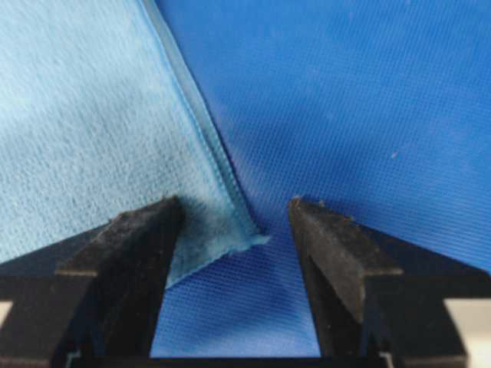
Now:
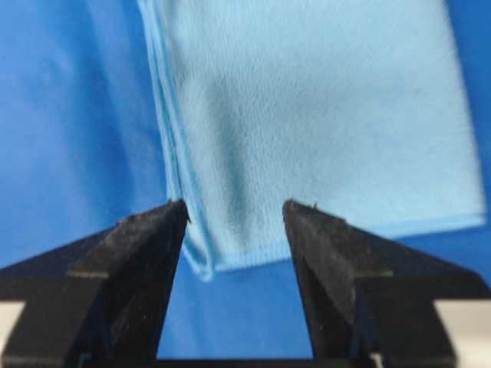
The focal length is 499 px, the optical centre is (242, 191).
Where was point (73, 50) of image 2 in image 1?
out of view
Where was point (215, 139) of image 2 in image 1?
out of view
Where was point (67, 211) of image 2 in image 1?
out of view
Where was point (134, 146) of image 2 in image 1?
out of view
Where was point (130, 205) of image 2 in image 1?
out of view
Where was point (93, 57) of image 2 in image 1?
out of view
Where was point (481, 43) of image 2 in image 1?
out of view
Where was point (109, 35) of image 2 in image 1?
out of view
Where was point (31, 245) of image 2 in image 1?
out of view
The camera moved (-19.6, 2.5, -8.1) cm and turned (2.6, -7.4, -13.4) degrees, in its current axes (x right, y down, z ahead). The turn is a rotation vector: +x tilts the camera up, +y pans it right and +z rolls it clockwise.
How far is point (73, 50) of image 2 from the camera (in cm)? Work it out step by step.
In image 1: out of view, so can't triangulate
Depth: about 24.6 cm
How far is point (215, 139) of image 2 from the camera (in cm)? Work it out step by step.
In image 1: out of view, so can't triangulate
Depth: about 23.8 cm
